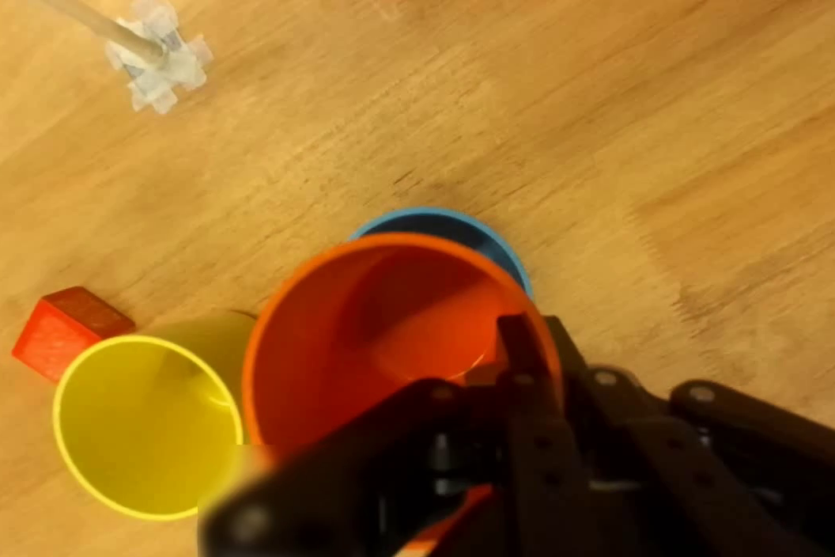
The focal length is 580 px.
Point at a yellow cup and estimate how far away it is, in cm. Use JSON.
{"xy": [147, 412], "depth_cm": 27.7}
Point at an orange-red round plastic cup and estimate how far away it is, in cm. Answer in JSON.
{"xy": [379, 319], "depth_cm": 21.1}
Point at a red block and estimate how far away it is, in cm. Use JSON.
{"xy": [73, 319], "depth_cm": 28.3}
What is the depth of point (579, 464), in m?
0.092
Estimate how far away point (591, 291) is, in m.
0.283
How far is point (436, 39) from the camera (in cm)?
26.6
